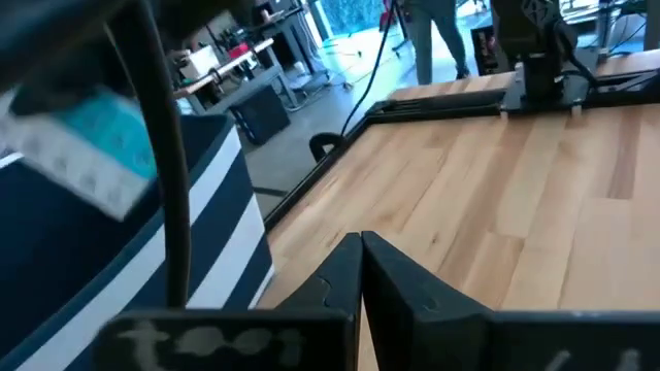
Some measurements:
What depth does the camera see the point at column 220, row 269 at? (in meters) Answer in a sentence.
In this image, the depth of the point at column 220, row 269 is roughly 0.375 meters.

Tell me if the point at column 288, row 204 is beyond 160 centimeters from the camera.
No

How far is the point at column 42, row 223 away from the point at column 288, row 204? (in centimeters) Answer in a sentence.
From the point at column 42, row 223 to the point at column 288, row 204 it is 36.8 centimeters.

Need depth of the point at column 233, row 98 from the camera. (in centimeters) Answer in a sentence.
The distance from the camera to the point at column 233, row 98 is 373.6 centimeters.

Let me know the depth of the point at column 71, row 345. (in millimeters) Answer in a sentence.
The range from the camera to the point at column 71, row 345 is 213 millimeters.

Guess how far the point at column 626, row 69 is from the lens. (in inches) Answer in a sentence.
The point at column 626, row 69 sits 22.3 inches from the camera.

